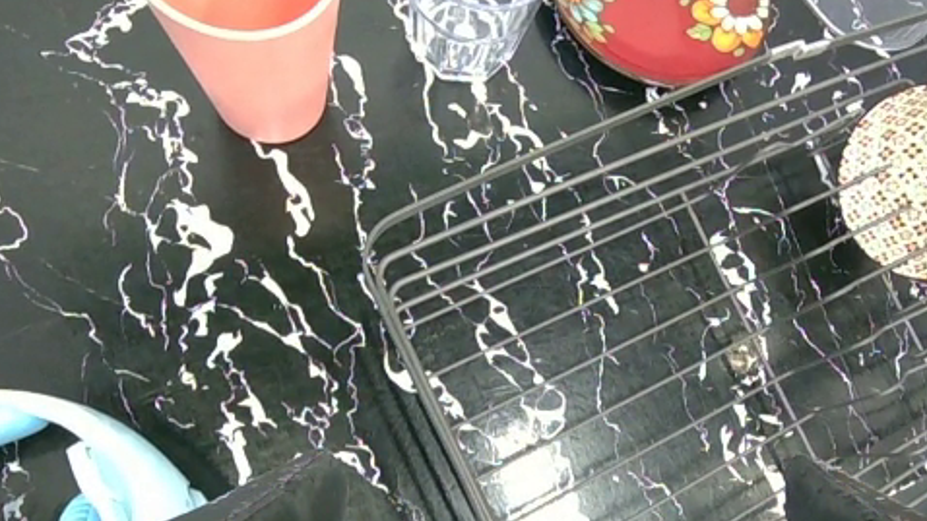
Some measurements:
**Is rightward gripper motion going to take it away from the rack located at <640, 314>?**
nope

**Is a 40 cm forward movement of the gripper going to undershoot the rack located at <640, 314> with the fingertips?**
nope

